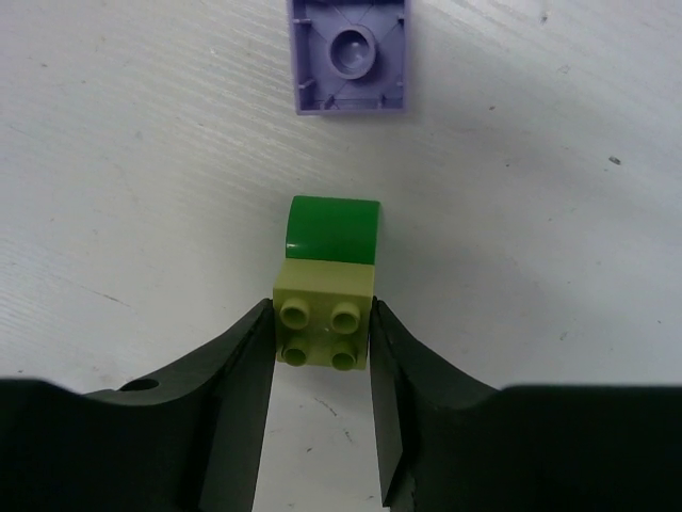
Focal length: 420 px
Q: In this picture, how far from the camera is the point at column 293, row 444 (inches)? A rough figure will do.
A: 9 in, roughly.
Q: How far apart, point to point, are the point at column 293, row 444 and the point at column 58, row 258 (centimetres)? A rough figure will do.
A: I get 15 cm.
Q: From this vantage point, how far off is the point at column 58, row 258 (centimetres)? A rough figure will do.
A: 18 cm or so.
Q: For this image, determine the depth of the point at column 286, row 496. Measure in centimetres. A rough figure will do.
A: The camera is 25 cm from the point at column 286, row 496.
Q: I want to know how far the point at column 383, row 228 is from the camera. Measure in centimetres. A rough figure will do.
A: 16 cm from the camera.
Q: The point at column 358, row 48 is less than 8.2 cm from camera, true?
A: No
